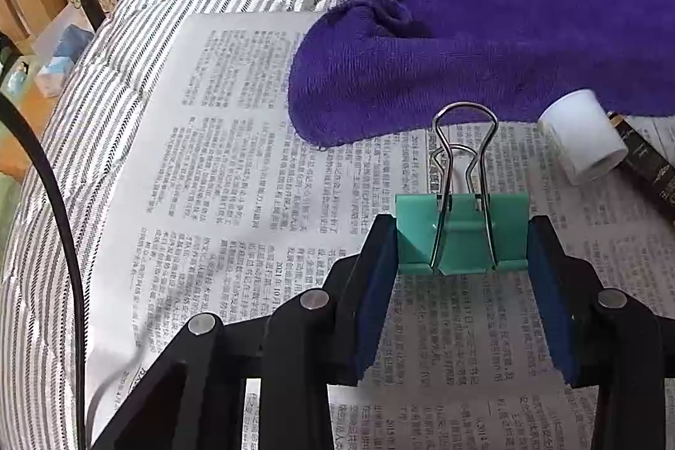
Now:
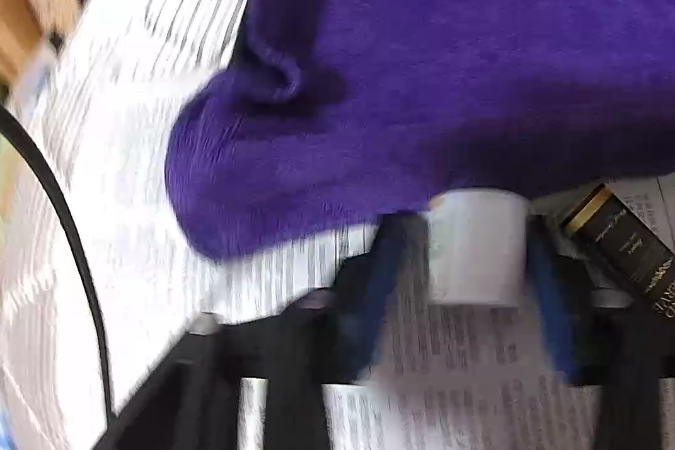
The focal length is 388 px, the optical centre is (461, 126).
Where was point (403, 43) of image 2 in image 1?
[470, 11]
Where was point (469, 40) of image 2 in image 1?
[518, 15]
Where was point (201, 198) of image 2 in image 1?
[337, 74]
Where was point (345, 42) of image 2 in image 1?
[426, 5]
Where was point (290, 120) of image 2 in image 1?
[404, 37]
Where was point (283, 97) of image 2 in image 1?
[400, 21]
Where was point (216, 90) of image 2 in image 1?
[355, 3]
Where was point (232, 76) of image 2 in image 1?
out of view
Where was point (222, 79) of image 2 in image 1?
out of view
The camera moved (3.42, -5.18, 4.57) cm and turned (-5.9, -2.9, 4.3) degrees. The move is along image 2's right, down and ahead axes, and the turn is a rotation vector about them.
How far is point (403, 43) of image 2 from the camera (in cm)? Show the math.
Same point in image 1: (470, 11)
Lens distortion: small
With the camera's turn undone = (470, 11) rotated by (5.9, 2.9, -4.3) degrees = (480, -35)
Shift in y = -35 - 43 = -78 px
Pixels from centre = -35 - 126 = -161 px
Depth = (focal length * move down - pixels from centre * move ahead) / shift = (388 * (-5.18) - (-161) * 4.57) / (-78) = (-2009.84 - (-735.77)) / (-78) = -1274.07 / (-78) = 16.3 cm
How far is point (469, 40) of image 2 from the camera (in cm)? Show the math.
Same point in image 1: (518, 15)
Lens distortion: small
With the camera's turn undone = (518, 15) rotated by (5.9, 2.9, -4.3) degrees = (530, -36)
Shift in y = -36 - 40 = -76 px
Pixels from centre = -36 - 126 = -162 px
Depth = (focal length * move down - pixels from centre * move ahead) / shift = (388 * (-5.18) - (-162) * 4.57) / (-76) = (-2009.84 - (-740.34)) / (-76) = -1269.5 / (-76) = 16.7 cm
